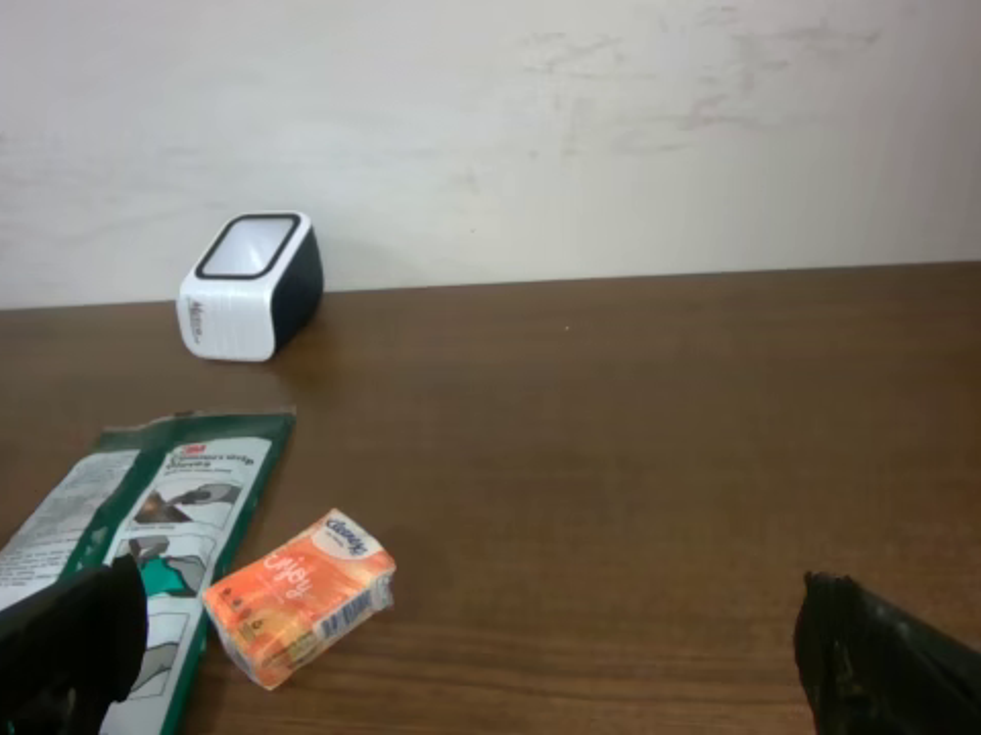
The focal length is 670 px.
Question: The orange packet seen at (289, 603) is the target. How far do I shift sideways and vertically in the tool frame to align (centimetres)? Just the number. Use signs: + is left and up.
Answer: (7.1, -13.9)

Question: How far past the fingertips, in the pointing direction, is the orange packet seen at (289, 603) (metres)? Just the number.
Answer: 0.143

